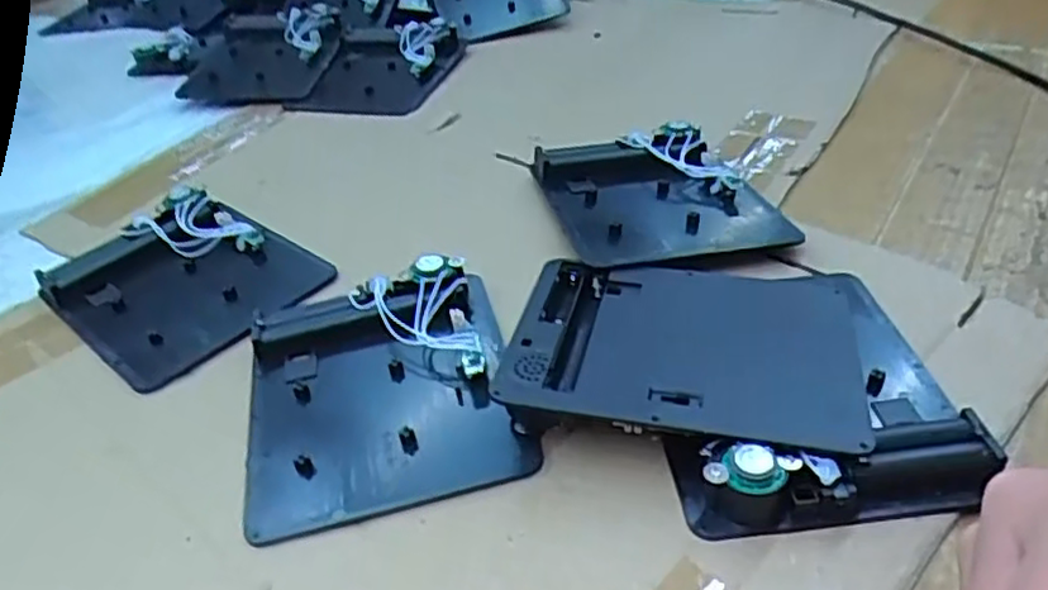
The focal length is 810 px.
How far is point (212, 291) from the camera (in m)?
0.41
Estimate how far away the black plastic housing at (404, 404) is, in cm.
33.9
